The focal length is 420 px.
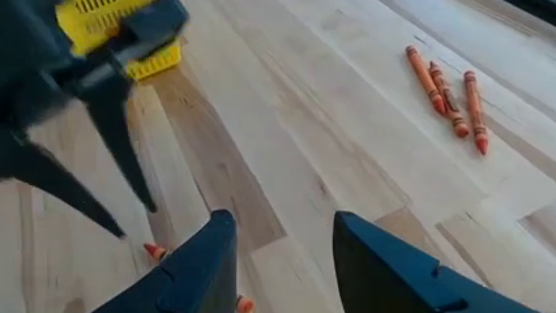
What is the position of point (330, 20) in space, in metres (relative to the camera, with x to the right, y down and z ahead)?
(0.057, -0.149, 0.469)

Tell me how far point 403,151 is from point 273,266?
13.6 centimetres

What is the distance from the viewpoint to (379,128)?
0.352 meters

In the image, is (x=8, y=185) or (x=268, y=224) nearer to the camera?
(x=268, y=224)

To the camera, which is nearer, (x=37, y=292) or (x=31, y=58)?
(x=31, y=58)

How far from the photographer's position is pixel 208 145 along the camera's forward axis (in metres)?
0.364

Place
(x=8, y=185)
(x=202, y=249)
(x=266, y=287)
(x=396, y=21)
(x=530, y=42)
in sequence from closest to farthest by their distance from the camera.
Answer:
(x=202, y=249) → (x=266, y=287) → (x=8, y=185) → (x=530, y=42) → (x=396, y=21)

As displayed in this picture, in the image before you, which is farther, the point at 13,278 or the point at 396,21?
the point at 396,21

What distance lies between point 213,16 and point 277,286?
0.356 metres

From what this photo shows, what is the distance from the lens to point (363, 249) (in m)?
0.085

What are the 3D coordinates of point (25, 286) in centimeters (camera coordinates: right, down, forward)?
(-18.2, 9.3, 29.1)

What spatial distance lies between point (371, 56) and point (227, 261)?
0.369 metres

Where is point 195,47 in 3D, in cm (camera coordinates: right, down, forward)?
(-9.3, -12.2, 46.9)

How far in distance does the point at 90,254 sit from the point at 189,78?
8.04 inches

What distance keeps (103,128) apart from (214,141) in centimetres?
14.9

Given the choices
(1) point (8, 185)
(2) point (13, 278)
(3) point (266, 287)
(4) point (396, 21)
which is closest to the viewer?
(3) point (266, 287)

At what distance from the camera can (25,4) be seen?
15.9 cm

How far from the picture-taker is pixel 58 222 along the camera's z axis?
1.072ft

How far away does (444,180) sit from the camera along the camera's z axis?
12.24 inches

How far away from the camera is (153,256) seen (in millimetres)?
295

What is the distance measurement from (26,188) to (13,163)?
0.180m

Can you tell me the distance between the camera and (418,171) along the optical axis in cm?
31.9

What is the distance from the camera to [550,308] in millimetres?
245
